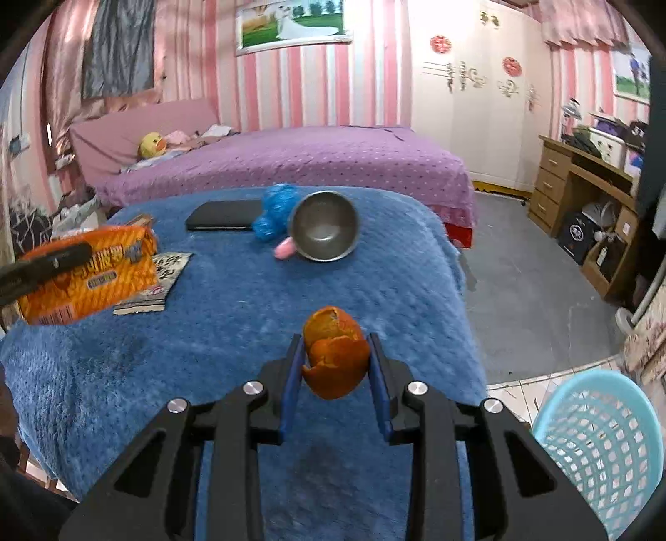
Input: which is deeper the spot at pixel [113, 266] or the spot at pixel [380, 59]
Output: spot at pixel [380, 59]
Input: Range to the spot at pixel [255, 316]? I need it in centimetres. Just the number.
Output: 22.9
Input: How far back from the lens is the spot at pixel [383, 484]? I need it in centimetres. Just the number.
Output: 11.3
Input: farther from camera: the spot at pixel [228, 71] or the spot at pixel [125, 254]?
Output: spot at pixel [228, 71]
